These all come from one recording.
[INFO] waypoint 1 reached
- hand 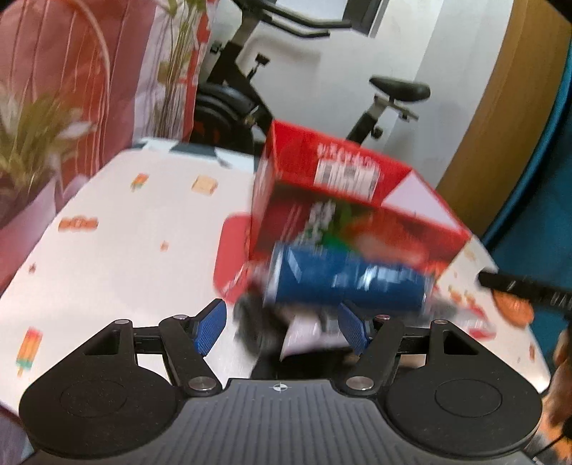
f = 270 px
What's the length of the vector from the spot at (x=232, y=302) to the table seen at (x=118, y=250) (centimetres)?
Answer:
15.6 centimetres
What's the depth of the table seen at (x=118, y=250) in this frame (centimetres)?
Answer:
28.4 centimetres
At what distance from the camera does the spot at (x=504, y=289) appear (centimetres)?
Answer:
18.4 centimetres
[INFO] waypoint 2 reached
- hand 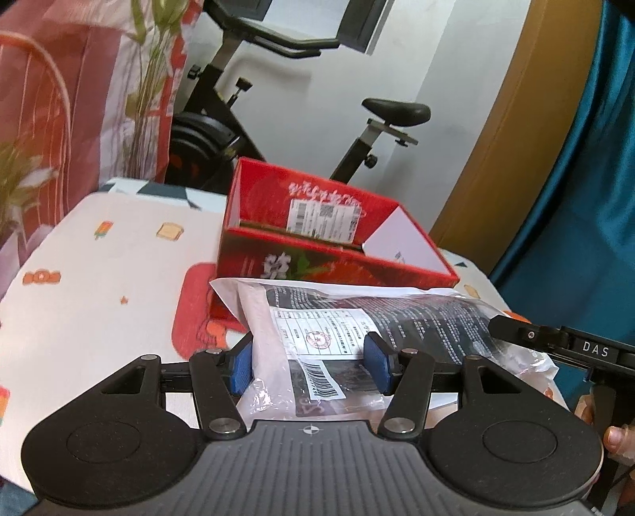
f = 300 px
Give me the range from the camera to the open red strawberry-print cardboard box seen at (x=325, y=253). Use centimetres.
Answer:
30.5 centimetres
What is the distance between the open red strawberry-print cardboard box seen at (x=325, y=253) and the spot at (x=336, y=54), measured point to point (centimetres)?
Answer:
111.7 centimetres
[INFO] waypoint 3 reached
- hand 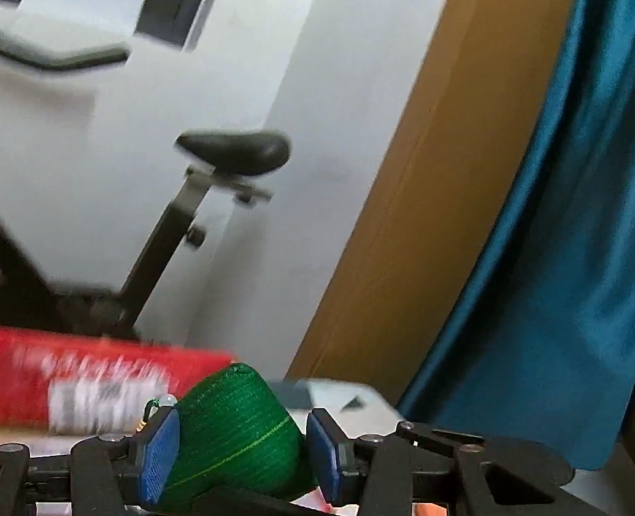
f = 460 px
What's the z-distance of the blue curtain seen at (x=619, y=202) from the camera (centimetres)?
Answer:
55.5 centimetres
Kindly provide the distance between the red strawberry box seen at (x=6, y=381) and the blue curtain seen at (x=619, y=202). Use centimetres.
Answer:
79.1 centimetres
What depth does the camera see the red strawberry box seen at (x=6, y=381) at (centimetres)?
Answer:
35.4 centimetres
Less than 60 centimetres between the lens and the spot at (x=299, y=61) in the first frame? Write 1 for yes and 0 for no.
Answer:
0
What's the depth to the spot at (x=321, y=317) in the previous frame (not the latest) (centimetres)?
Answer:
16.7 centimetres
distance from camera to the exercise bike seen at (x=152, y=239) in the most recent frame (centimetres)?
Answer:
95.4 centimetres
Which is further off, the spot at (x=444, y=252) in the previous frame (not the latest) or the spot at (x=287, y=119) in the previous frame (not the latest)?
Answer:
the spot at (x=287, y=119) in the previous frame (not the latest)
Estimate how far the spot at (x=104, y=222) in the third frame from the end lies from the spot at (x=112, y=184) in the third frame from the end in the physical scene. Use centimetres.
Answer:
10.1 centimetres
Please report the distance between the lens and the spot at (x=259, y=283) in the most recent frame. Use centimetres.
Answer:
113.5 centimetres
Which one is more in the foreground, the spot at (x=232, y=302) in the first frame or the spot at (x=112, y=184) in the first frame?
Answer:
the spot at (x=232, y=302) in the first frame
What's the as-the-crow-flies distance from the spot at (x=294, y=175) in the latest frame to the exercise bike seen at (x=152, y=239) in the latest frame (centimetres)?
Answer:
37.0 centimetres
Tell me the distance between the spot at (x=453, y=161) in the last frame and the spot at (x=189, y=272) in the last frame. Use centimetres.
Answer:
85.1 centimetres
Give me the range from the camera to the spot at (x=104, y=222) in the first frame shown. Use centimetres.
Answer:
30.8 centimetres
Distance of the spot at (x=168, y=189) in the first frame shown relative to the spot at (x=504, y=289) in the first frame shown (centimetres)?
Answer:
47.6 centimetres
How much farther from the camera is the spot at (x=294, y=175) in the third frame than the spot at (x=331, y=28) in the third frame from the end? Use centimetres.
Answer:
53.6 centimetres
